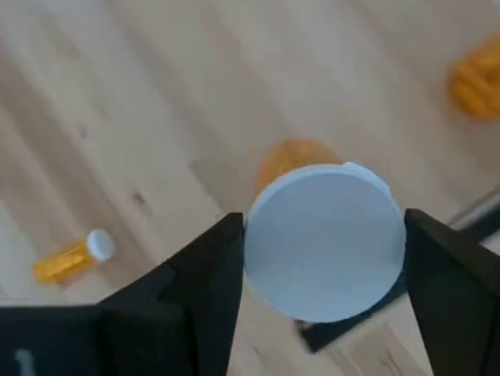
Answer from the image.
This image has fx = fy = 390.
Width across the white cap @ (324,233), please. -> Just about 40 mm.
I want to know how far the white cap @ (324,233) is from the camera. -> The camera is 96 mm from the white cap @ (324,233).
